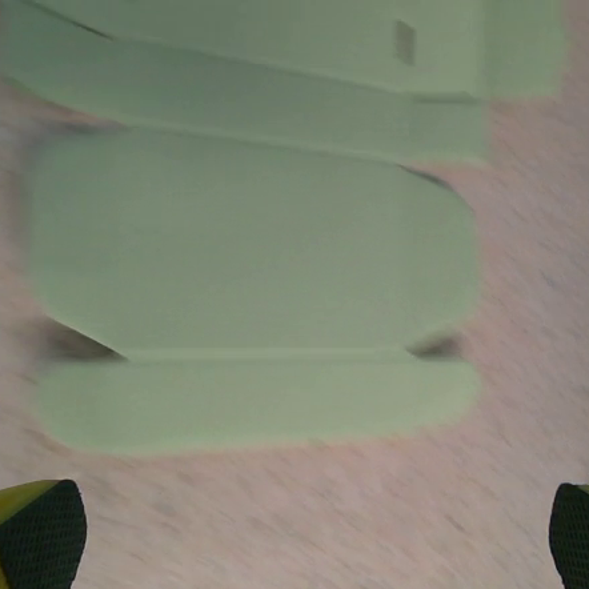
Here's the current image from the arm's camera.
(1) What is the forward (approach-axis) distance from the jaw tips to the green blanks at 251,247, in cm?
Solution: 16.5
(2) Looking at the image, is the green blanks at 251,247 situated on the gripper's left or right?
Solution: left
